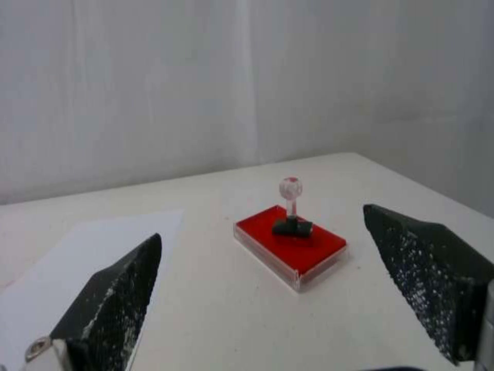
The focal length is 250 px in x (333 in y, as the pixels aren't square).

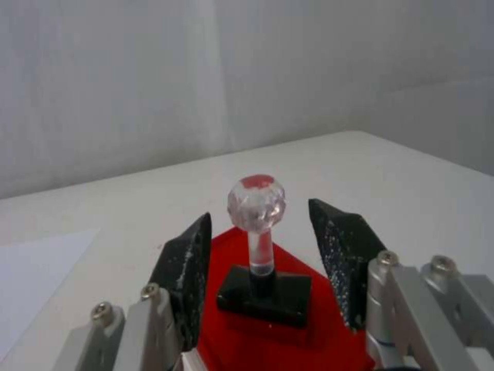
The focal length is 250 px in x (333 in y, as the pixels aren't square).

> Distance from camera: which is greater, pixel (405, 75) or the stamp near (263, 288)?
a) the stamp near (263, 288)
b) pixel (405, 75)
b
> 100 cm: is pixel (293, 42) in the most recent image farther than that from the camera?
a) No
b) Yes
a
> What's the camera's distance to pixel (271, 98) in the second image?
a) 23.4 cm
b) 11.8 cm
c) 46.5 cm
c
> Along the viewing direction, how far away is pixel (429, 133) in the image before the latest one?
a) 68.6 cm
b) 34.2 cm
a
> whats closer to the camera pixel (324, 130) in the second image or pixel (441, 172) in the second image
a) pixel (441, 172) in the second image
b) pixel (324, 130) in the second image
a
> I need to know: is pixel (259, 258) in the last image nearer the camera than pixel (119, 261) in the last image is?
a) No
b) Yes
b
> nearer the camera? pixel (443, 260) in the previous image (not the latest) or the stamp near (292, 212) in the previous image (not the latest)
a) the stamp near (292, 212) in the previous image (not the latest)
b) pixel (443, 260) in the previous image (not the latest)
b
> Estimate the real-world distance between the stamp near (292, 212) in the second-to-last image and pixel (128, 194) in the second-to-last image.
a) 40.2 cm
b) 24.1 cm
a
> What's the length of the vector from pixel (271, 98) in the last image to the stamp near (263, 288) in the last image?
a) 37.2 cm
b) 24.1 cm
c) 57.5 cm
a
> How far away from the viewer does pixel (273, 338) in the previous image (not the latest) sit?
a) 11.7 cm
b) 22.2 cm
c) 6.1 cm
b
